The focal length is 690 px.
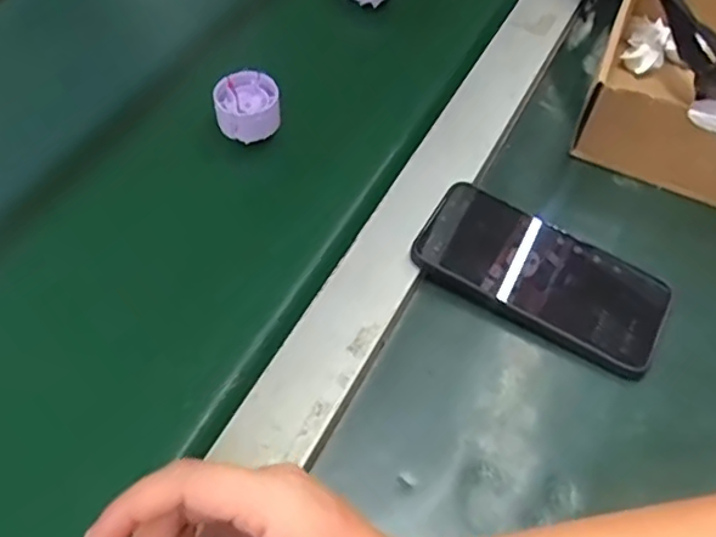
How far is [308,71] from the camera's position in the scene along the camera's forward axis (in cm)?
61.8

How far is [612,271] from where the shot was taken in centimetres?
45.9

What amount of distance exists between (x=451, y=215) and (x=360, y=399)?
5.61 inches

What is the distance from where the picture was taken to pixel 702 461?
400mm

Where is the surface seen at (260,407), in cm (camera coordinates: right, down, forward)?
(-5.6, 8.0, 40.1)

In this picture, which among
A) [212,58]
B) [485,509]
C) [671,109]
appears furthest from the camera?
[212,58]

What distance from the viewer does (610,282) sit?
0.453 meters

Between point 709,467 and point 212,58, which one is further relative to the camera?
point 212,58

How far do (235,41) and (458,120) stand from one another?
210 millimetres

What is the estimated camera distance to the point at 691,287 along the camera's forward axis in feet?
1.517

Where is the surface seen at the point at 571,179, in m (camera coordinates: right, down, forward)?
(0.156, -0.065, 0.507)

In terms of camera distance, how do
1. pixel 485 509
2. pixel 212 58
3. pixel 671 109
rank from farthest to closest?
1. pixel 212 58
2. pixel 671 109
3. pixel 485 509

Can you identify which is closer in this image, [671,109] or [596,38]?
[671,109]

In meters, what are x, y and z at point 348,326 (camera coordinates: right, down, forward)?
(-0.006, 0.036, 0.430)

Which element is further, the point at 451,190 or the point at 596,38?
the point at 596,38

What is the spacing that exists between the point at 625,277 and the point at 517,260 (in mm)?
73

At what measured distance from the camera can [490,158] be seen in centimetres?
51.3

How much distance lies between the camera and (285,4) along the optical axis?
600mm

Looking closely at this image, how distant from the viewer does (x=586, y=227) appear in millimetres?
480

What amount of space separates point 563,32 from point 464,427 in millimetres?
374

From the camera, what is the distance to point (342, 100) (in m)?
0.627

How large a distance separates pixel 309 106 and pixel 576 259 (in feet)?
0.935

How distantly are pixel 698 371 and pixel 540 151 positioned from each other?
193 mm
